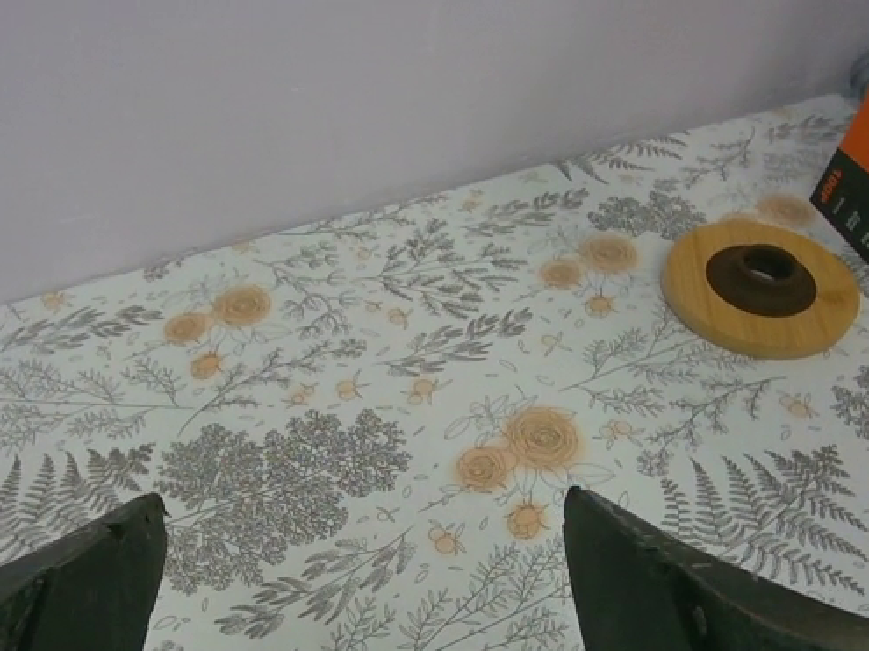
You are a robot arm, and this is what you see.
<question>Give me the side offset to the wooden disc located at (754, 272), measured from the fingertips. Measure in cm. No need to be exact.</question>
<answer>26 cm to the right.</answer>
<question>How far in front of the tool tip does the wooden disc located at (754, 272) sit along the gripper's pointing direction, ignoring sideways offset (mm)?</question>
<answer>Around 291 mm.</answer>
